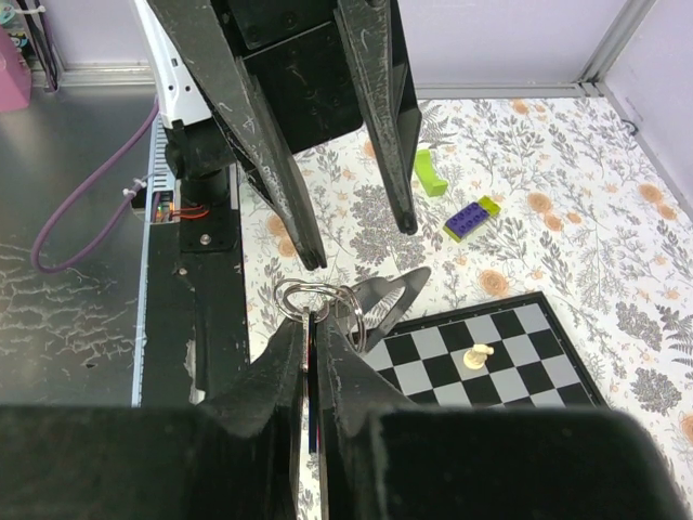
viewer distance to point (306, 274) (inches): 24.2
measured depth of point (596, 275) (inches): 26.9
point (556, 118) observed depth (inches): 34.0
point (611, 328) distance from lens (inches): 25.1
camera range to point (149, 151) (inches): 27.2
point (187, 39) distance from viewpoint (inches): 6.2
